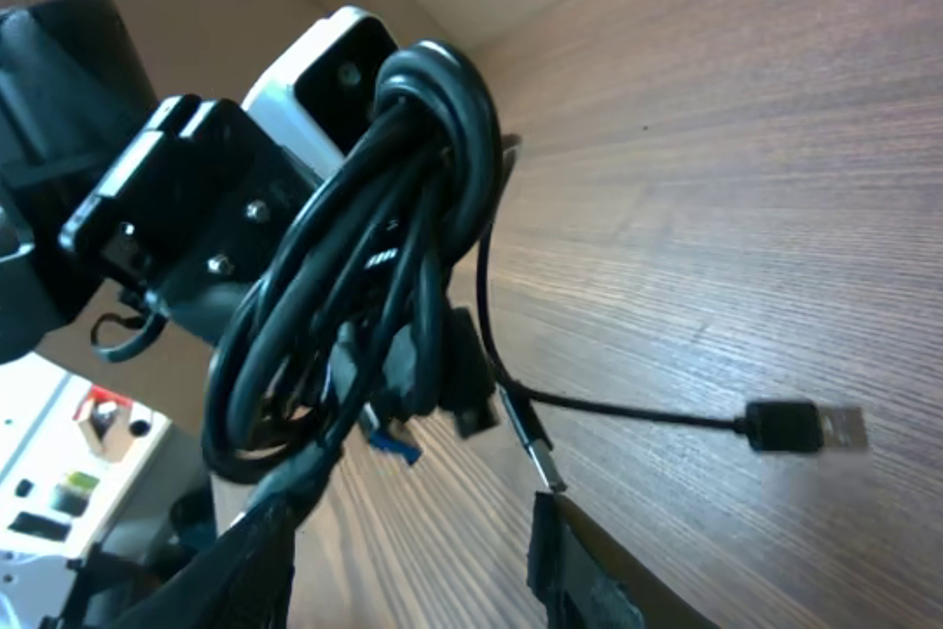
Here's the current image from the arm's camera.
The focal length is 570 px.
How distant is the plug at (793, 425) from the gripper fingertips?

approximately 21.0 cm

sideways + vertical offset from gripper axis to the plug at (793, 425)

right 15.5 cm / down 6.9 cm

